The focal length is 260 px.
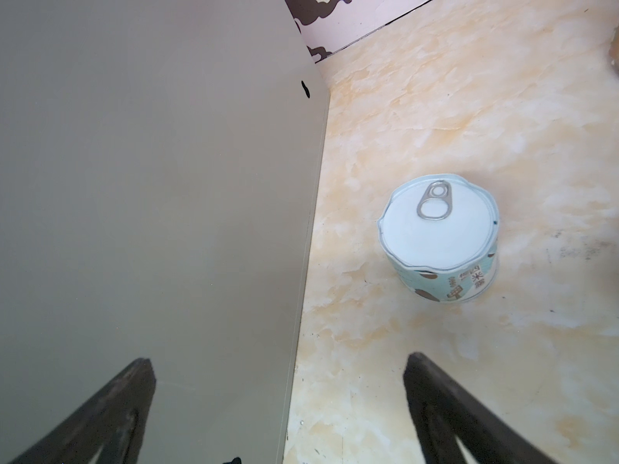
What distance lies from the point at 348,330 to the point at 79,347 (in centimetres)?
20.1

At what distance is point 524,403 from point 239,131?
0.879 ft

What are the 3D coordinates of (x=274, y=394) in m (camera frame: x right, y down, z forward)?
(-0.032, 0.130, 0.227)

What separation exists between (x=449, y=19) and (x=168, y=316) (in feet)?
1.598

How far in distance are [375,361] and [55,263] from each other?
225 mm

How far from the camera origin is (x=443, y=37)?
36.9 centimetres

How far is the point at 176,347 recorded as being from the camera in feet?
0.489

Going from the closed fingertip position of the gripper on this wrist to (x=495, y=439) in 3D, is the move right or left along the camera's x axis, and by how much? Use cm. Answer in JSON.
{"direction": "right", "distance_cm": 5.4}

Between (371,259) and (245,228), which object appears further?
(371,259)

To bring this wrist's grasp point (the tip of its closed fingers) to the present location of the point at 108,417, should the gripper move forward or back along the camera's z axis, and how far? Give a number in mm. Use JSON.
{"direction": "back", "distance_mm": 29}

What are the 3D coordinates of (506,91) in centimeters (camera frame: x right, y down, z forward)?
(19.9, -13.5, 28.7)

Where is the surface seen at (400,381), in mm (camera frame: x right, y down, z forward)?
(68, 107, 216)

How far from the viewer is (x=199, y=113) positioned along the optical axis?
0.598ft

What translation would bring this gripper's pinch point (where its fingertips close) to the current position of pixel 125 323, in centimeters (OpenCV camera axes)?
(-8.2, -0.2, 2.9)

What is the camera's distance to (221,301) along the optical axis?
0.604 feet

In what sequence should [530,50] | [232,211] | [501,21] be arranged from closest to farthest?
[232,211]
[530,50]
[501,21]

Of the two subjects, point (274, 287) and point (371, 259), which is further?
point (371, 259)

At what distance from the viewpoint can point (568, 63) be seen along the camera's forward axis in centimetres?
27.0

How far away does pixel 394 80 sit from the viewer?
0.376 meters

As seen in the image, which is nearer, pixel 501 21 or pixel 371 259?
pixel 371 259

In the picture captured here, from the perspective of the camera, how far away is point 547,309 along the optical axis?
198 mm

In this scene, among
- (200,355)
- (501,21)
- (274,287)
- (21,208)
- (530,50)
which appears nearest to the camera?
(21,208)

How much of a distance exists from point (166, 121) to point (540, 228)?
0.281 metres

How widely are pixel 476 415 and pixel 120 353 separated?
0.473 ft

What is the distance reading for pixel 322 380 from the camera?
24.0 centimetres

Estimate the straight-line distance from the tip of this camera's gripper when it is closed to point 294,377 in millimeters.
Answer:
178

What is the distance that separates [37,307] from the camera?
0.095 meters
